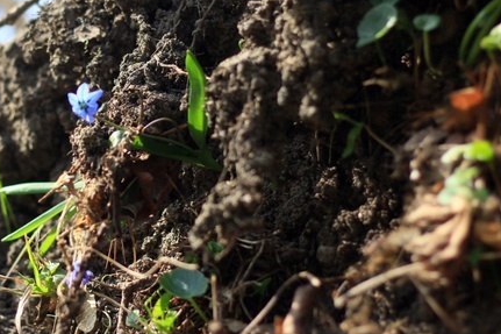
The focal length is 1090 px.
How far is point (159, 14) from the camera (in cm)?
65.4
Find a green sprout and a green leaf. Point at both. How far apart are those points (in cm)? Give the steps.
Green sprout: pixel (192, 122), depth ≈ 57.0 cm
Green leaf: pixel (197, 100), depth ≈ 56.7 cm
Difference across the image ≈ 1.2 cm
Depth difference = 57.0 - 56.7 = 0.3 cm
Straight-line distance = √(difference across the image² + depth difference²) = √(1.2² + 0.3²) = 1.2 cm
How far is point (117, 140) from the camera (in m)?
0.581
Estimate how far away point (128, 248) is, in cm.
61.6
